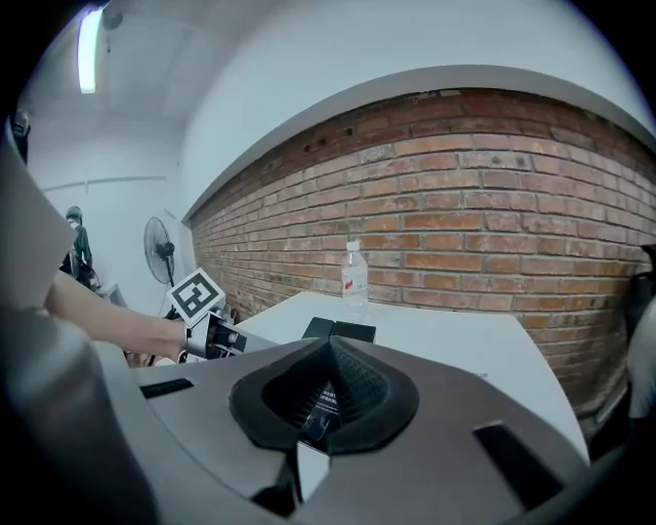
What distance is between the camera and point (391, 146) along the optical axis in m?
0.408

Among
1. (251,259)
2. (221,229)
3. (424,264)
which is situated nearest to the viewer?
(424,264)

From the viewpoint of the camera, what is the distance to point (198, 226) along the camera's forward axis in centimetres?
161.6

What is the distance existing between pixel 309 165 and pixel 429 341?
28.79 inches

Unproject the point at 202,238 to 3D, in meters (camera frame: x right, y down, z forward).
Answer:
(-1.539, -0.289, 1.568)

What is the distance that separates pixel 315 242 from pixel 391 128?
502 mm

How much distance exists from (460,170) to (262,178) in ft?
2.876

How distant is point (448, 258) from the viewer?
0.387 m

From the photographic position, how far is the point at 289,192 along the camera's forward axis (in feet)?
2.187

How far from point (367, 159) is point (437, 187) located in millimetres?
242

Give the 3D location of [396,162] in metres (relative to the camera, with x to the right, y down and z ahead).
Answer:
(0.211, -0.312, 0.413)

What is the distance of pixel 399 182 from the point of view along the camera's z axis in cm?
42.3

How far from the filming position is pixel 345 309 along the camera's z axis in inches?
16.77

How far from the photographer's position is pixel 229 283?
1268 mm

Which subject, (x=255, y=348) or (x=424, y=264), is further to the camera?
(x=424, y=264)

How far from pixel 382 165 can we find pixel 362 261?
1.074ft

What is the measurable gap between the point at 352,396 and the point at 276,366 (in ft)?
0.159

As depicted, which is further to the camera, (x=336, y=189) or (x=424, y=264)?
(x=336, y=189)

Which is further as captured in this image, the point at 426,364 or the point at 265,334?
the point at 265,334

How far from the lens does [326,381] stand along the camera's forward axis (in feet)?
0.313

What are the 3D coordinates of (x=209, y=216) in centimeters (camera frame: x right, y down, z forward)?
(-120.9, -45.9, 131.1)

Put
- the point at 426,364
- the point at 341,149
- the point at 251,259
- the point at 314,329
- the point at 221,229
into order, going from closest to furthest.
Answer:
the point at 426,364 → the point at 314,329 → the point at 341,149 → the point at 251,259 → the point at 221,229

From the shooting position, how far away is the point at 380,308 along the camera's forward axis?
1.632 feet
